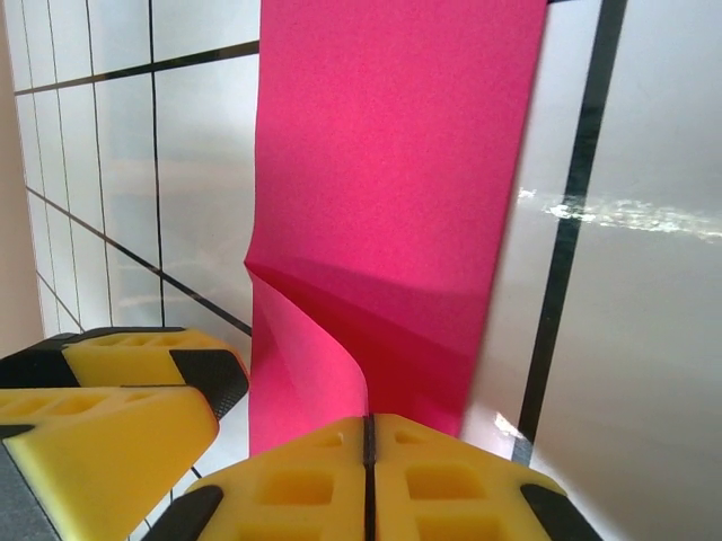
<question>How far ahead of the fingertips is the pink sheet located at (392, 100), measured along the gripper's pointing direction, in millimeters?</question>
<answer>45 millimeters forward.</answer>
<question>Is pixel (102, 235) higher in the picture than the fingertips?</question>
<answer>Yes.</answer>
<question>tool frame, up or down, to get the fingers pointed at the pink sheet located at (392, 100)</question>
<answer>Up.</answer>
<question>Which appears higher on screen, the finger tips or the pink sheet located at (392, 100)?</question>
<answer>The pink sheet located at (392, 100).</answer>
